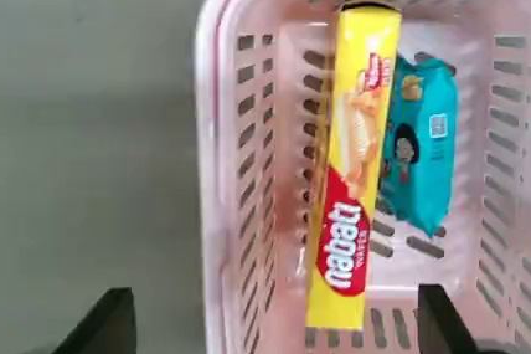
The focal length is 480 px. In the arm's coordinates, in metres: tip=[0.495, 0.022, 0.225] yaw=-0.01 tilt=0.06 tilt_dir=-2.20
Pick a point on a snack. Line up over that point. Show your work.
Snack: pixel (345, 195)
Where the gripper would land: (306, 145)
Gap right in the image ≈ 0.026 m
Gap up in the image ≈ -0.009 m
Image right, in the arm's axes = (cos(yaw), sin(yaw)) = (cos(-0.01), sin(-0.01)) = (1.000, -0.010)
Image up, in the arm's axes = (-sin(yaw), cos(yaw)) = (0.010, 1.000)
Move = gap right × image right + gap up × image up = 0.026 × (1.000, -0.010) + (-0.009) × (0.010, 1.000) = (0.026, -0.009) m
New position = tip + move = (0.495, 0.022) + (0.026, -0.009) = (0.521, 0.013) m
Length of the move = √(0.026² + (-0.009)²) = 0.028 m
Lined up before moving (within 0.02 m)? 0.028 ≥ 0.02, so no
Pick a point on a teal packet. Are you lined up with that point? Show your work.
Teal packet: pixel (417, 173)
Where the gripper would land: (306, 145)
Gap right in the image ≈ 0.076 m
Gap up in the image ≈ -0.008 m
Image right, in the arm's axes = (cos(yaw), sin(yaw)) = (cos(-0.01), sin(-0.01)) = (1.000, -0.010)
Image up, in the arm's axes = (-sin(yaw), cos(yaw)) = (0.010, 1.000)
Move = gap right × image right + gap up × image up = 0.076 × (1.000, -0.010) + (-0.008) × (0.010, 1.000) = (0.076, -0.009) m
New position = tip + move = (0.495, 0.022) + (0.076, -0.009) = (0.571, 0.013) m
Length of the move = √(0.076² + (-0.009)²) = 0.077 m
Lined up (within 0.02 m)? 0.077 ≥ 0.02, so no
